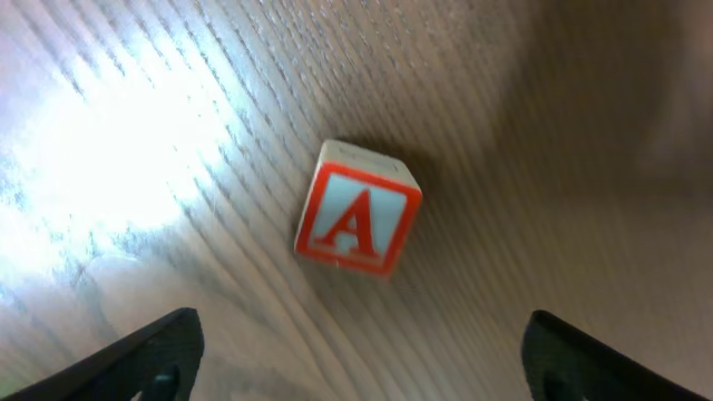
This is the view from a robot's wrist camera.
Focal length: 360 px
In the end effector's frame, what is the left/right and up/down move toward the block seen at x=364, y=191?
Aligning the claw with the block seen at x=364, y=191 in the end effector's frame takes 0.2 centimetres to the right and 3.0 centimetres up.
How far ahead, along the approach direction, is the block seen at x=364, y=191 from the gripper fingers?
The forward offset of the block seen at x=364, y=191 from the gripper's fingertips along the tool axis is 2.1 centimetres.
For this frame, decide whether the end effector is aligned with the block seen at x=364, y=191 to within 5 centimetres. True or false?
True.
